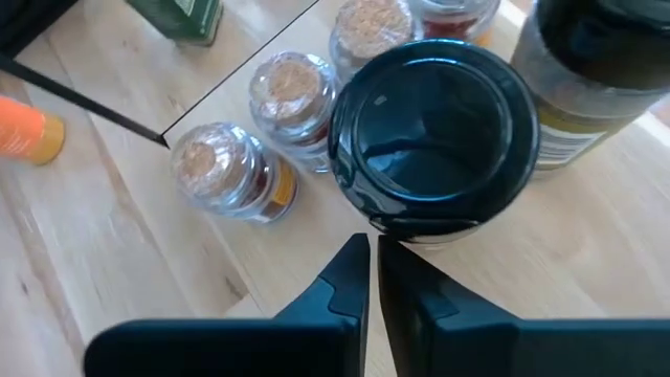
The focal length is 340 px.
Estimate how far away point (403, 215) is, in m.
0.071
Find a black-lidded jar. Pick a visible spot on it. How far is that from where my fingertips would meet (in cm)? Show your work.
Where the fingertips would meet: pixel (374, 247), depth ≈ 10.9 cm
Black-lidded jar: pixel (434, 130), depth ≈ 7.1 cm
Forward = object depth − fingertip depth = 7.1 − 10.9 = -3.8 cm
Right of the fingertips ≈ 0.9 cm
Down from the fingertips ≈ -3.1 cm
Distance = √(forward² + right² + down²) = √((-3.8)² + 0.9² + (-3.1)²) = 5.0 cm
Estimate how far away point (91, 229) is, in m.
0.275
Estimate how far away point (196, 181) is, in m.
0.136
